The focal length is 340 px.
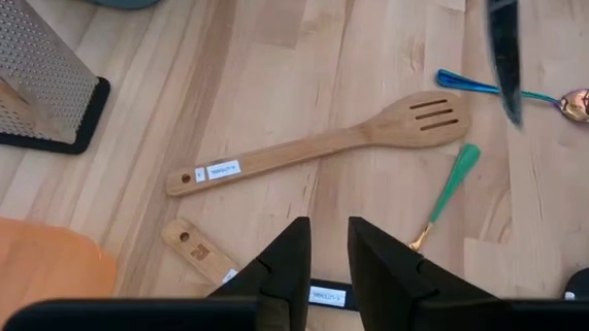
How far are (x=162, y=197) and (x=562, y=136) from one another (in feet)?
1.328

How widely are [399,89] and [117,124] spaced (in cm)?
27.9

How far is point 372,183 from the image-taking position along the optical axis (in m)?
0.308

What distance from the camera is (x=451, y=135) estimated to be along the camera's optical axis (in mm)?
328

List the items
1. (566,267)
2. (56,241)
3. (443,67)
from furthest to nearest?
(443,67), (566,267), (56,241)

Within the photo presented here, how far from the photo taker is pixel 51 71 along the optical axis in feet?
0.827

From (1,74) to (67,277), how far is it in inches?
5.98

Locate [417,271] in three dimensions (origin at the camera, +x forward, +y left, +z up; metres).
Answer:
(0.067, -0.025, -0.022)

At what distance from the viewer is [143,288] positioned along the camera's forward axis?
26.0cm

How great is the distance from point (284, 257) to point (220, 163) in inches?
9.09

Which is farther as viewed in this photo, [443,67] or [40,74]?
[443,67]

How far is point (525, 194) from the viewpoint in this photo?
317 mm

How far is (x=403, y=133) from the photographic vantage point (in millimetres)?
321

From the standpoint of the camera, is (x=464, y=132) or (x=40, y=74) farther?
(x=464, y=132)

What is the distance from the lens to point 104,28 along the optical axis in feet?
1.132

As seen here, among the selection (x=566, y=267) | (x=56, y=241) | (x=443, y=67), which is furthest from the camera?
(x=443, y=67)

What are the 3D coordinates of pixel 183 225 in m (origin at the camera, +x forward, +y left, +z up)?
(0.274, 0.092, -0.049)

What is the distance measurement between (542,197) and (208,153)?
0.322 meters

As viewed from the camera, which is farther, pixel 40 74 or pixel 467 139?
pixel 467 139

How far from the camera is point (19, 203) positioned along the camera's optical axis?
0.905ft

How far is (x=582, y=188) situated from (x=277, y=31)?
35.0cm

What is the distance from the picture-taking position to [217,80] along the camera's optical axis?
0.334 m

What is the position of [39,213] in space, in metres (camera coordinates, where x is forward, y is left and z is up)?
(0.274, 0.210, -0.040)
